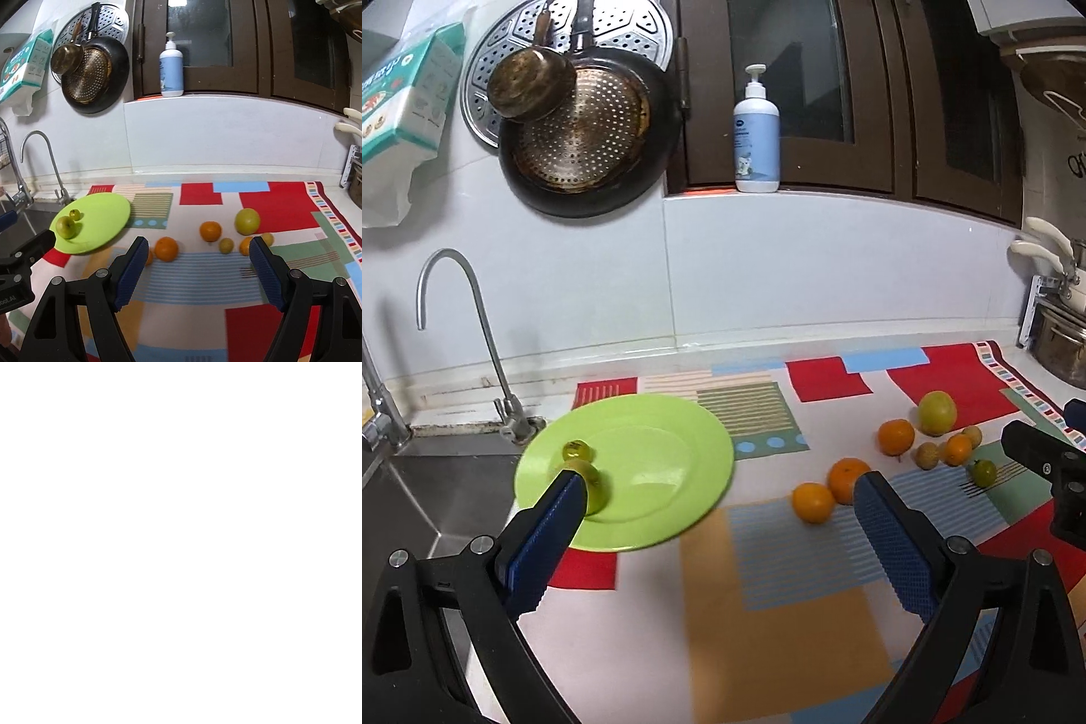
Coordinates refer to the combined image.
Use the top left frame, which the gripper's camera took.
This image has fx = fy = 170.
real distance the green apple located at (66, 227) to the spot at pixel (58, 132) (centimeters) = 34.8
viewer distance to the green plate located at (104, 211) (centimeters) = 39.1
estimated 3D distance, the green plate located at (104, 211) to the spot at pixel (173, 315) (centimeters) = 29.7
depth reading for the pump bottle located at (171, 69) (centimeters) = 36.4
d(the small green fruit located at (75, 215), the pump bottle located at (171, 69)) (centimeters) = 42.1
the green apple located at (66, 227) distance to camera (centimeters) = 29.3
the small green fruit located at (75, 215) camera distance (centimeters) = 35.4
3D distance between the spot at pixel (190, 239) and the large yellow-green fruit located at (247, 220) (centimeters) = 11.0
